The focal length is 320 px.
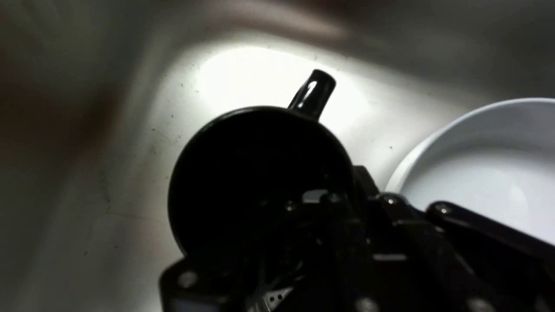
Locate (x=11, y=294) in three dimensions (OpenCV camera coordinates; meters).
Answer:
(-0.182, 0.093, 0.216)

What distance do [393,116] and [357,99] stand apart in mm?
32

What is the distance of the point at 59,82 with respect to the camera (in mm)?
211

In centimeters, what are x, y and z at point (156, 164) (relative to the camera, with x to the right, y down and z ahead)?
(-9.9, 0.6, 25.6)

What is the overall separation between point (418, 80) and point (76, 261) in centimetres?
30.3

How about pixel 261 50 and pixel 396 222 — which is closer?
pixel 396 222

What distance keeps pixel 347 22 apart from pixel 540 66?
0.14 m

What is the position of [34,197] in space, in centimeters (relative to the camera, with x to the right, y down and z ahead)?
(-16.9, 2.8, 22.0)

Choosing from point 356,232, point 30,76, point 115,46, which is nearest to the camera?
point 356,232

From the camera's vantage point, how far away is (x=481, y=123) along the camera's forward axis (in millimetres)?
224

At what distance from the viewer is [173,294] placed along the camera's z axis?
78mm

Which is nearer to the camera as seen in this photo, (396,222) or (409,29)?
(396,222)

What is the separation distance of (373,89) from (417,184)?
8.3 centimetres

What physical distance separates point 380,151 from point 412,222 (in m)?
0.15

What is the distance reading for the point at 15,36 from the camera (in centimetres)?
17.6

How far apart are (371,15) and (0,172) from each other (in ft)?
0.90

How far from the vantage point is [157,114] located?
0.849 ft

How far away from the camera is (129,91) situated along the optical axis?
9.96 inches

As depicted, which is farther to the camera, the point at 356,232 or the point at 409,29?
the point at 409,29

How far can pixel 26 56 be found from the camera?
0.610 ft

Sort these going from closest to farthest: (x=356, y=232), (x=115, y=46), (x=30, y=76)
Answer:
(x=356, y=232)
(x=30, y=76)
(x=115, y=46)

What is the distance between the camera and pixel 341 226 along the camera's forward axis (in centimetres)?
10.2

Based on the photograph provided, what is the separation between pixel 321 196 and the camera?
0.13 meters
